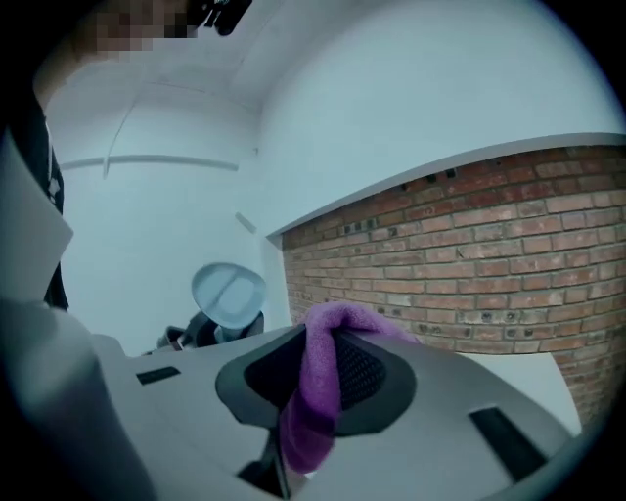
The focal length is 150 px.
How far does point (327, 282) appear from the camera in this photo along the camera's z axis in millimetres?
911

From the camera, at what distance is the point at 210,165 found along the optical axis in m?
1.058

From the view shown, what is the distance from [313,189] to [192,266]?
1007mm

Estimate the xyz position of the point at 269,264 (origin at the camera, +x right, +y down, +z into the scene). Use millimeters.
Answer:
(-417, 101, 1249)

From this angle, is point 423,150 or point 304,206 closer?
point 423,150

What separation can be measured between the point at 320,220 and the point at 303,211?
0.512 ft

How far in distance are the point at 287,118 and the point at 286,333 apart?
138.2 centimetres

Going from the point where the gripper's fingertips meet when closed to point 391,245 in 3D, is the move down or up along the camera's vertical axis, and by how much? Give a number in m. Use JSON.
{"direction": "up", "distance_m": 0.088}

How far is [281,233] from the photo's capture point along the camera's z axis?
1.305 meters

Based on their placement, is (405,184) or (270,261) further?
(270,261)

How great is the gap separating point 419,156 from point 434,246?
1.059ft

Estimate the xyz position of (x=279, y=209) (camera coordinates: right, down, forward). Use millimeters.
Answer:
(-271, -310, 1012)

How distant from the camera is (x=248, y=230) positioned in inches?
47.50

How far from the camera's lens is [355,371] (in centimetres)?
7.2

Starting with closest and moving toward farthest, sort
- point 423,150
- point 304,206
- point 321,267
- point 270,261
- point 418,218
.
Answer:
point 423,150
point 418,218
point 304,206
point 321,267
point 270,261

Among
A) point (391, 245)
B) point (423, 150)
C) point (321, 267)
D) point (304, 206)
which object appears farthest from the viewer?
point (321, 267)

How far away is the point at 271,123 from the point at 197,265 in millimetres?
1413

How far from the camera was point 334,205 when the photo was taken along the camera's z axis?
2.300 feet

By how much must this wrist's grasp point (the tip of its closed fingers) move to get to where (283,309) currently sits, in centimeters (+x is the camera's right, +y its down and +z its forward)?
(-29.6, 45.1, 114.0)

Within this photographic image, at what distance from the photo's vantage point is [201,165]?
1009 millimetres

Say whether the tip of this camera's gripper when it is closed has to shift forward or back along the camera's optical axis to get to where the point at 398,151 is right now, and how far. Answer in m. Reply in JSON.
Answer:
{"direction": "forward", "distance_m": 0.294}

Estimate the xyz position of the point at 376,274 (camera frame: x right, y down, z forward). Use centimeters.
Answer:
(27.8, 10.0, 66.3)

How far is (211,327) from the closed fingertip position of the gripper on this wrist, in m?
0.145

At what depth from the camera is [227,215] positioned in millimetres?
1116

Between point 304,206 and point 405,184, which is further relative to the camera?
point 304,206

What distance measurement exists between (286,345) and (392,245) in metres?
0.629

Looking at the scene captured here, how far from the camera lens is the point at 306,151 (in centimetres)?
75.3
